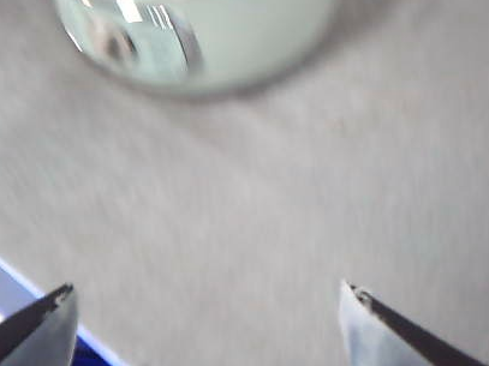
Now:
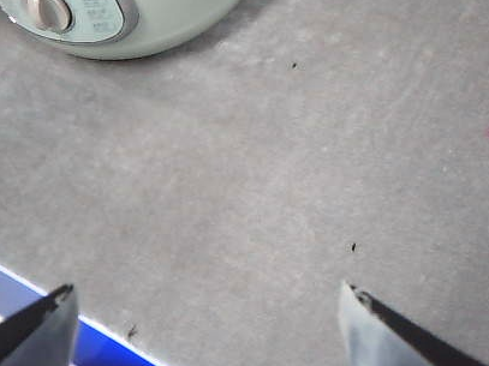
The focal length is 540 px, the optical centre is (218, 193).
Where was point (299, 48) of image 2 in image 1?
[350, 112]
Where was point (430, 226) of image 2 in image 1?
[452, 322]
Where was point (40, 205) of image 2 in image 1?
[71, 227]
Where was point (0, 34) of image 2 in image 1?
[54, 38]
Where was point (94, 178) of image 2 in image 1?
[128, 208]
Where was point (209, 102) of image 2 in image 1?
[253, 151]
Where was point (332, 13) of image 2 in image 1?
[387, 82]
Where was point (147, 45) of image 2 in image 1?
[202, 85]
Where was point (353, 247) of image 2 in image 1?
hidden
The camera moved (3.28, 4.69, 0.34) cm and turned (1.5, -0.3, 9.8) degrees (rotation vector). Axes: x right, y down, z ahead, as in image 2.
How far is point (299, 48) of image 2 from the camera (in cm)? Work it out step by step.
Same point in image 1: (350, 112)
Lens distortion: small
With the camera's turn undone = (350, 112) rotated by (-1.5, 0.3, -9.8) degrees = (338, 105)
Shift in y = 105 - 48 = 57 px
Pixels from centre = 105 - 193 = -88 px
Depth = (focal length * move down - pixels from centre * move ahead) / shift = (540 * 4.69 - (-88) * 0.34) / 57 = (2532.6 - (-29.92)) / 57 = 2562.52 / 57 = 45.0 cm
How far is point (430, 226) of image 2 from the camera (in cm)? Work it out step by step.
Same point in image 1: (452, 322)
Lens distortion: small
With the camera's turn undone = (452, 322) rotated by (-1.5, 0.3, -9.8) degrees = (477, 295)
Shift in y = 295 - 226 = 69 px
Pixels from centre = 295 - 193 = 102 px
Depth = (focal length * move down - pixels from centre * move ahead) / shift = (540 * 4.69 - 102 * 0.34) / 69 = (2532.6 - 34.68) / 69 = 2497.92 / 69 = 36.2 cm
